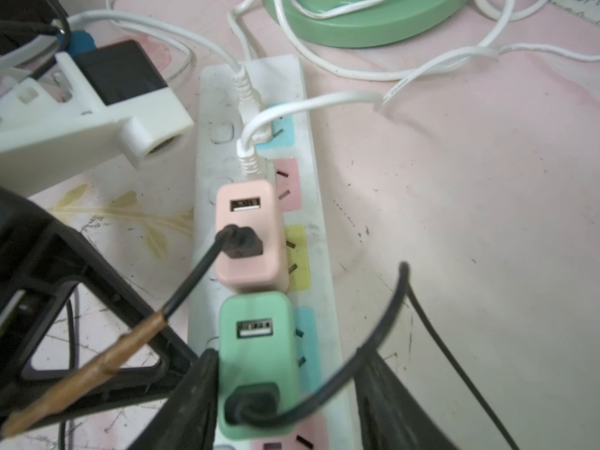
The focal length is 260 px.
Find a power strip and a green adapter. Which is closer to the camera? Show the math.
Power strip: pixel (277, 76), depth ≈ 19.9 cm
Green adapter: pixel (259, 370), depth ≈ 8.5 cm
Compare the depths: 8.5 < 19.9
Answer: green adapter
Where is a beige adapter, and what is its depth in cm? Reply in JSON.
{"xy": [246, 200], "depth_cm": 10.6}
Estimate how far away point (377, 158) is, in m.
0.195
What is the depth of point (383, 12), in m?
0.211
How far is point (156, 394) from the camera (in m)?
0.106
